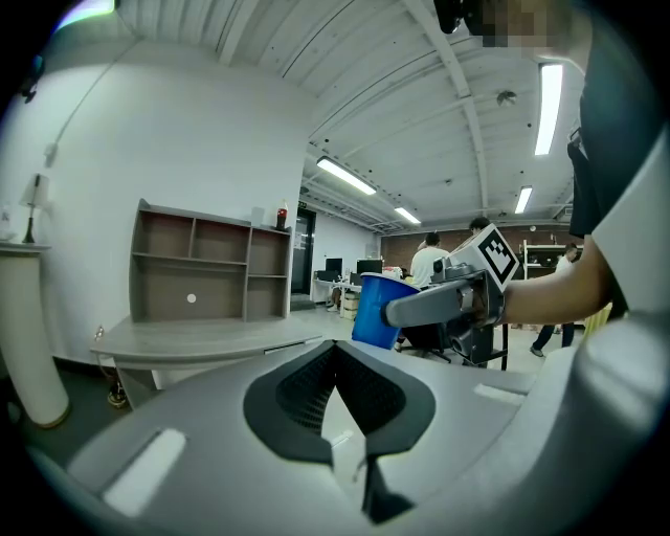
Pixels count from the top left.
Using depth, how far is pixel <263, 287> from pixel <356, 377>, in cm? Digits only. 106.0
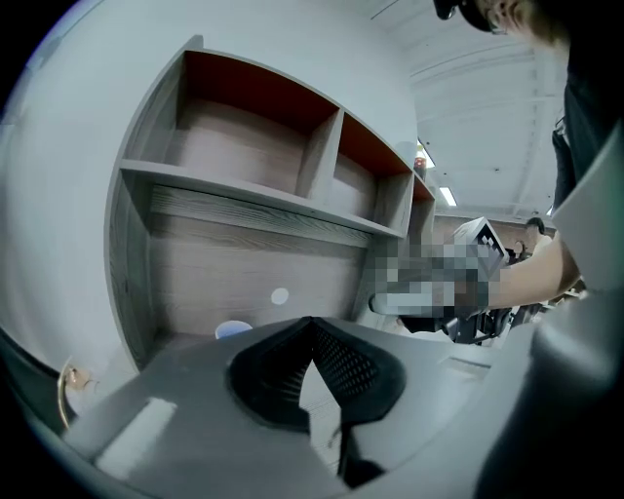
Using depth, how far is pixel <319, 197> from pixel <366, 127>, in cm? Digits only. 20.9
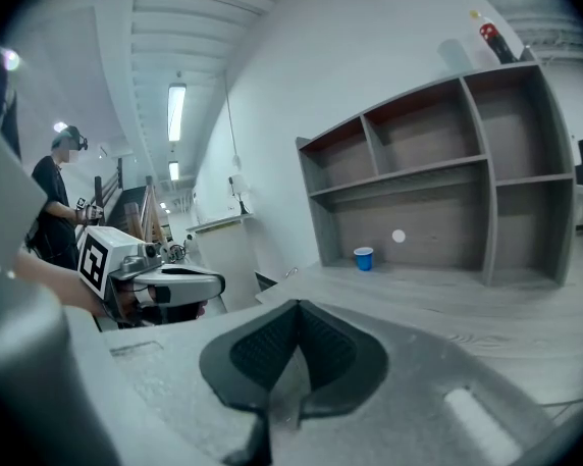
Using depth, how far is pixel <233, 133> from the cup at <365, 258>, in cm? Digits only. 167.4
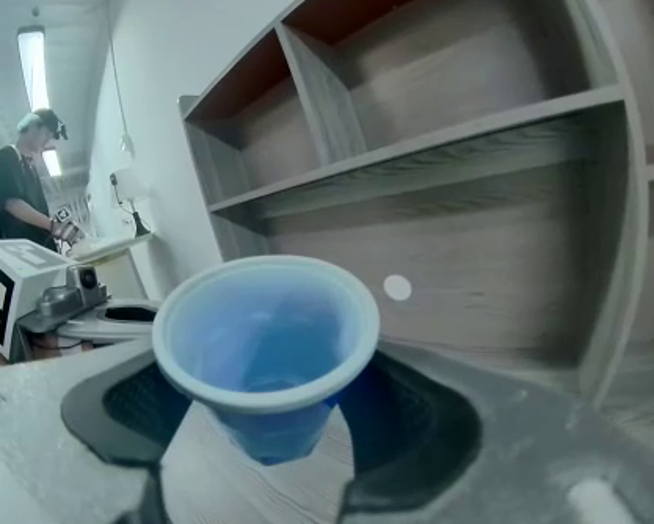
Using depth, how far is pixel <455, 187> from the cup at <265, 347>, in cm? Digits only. 32.5
